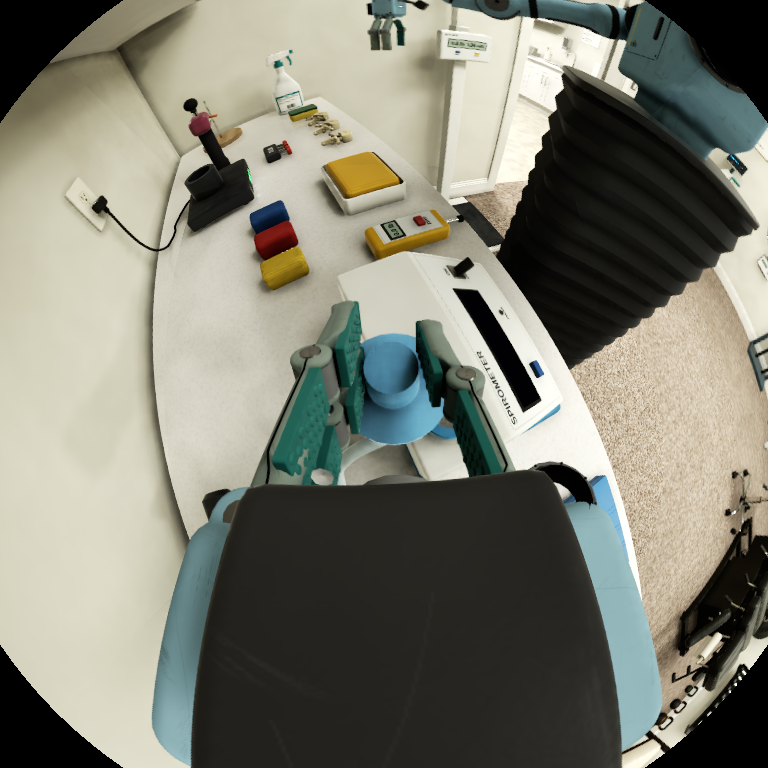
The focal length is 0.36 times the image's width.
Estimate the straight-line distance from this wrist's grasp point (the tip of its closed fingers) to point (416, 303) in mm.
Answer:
143

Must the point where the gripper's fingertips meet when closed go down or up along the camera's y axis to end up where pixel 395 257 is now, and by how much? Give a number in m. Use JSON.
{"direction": "up", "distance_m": 0.119}

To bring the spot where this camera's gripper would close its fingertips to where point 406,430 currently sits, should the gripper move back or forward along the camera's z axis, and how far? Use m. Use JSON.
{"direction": "forward", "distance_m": 0.022}

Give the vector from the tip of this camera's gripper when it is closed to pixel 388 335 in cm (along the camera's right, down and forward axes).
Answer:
(0.0, -1.6, 4.0)

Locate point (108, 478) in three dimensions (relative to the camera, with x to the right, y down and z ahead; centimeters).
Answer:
(-35.9, 12.3, 22.2)

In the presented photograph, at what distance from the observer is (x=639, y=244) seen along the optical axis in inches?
10.63

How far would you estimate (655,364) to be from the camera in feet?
3.943

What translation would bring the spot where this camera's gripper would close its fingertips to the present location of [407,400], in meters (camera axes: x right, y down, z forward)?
(0.009, 0.022, 0.013)

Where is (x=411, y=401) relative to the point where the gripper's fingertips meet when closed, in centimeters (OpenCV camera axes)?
(1.2, 2.3, 2.1)

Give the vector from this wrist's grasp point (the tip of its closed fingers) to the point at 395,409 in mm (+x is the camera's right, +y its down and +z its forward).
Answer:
(3, 28, 21)

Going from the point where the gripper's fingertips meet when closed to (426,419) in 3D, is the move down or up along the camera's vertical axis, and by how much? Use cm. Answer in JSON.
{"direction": "down", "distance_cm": 3.4}

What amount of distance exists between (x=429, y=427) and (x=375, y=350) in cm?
5.5

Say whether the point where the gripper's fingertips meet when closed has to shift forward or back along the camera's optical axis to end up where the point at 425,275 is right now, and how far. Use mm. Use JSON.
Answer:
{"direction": "forward", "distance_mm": 137}

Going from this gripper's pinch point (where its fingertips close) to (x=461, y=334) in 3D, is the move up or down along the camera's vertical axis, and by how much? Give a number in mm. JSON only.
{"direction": "up", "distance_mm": 32}

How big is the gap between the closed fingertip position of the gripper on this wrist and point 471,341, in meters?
0.146

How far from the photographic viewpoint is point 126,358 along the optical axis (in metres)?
0.332

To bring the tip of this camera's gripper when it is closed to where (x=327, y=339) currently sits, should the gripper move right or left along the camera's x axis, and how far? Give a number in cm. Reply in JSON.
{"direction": "left", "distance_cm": 2.4}

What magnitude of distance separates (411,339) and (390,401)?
49 millimetres

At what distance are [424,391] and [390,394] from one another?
1.36 inches

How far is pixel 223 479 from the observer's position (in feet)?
1.078
